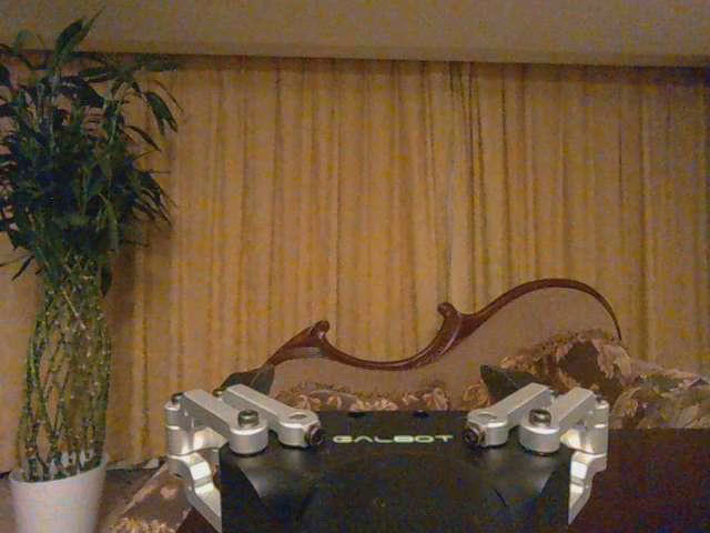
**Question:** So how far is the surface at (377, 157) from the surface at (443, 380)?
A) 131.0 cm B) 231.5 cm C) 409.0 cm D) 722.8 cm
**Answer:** A

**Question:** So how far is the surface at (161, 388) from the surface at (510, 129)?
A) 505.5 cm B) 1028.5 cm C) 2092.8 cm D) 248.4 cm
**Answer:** D

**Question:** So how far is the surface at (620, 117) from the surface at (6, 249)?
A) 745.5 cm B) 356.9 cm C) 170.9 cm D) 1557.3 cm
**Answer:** B

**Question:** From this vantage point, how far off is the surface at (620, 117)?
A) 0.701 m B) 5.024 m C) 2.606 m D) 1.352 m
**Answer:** C

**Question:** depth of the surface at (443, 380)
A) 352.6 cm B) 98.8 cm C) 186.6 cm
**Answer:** C

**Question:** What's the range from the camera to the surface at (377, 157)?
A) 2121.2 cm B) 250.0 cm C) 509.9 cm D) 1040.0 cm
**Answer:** B

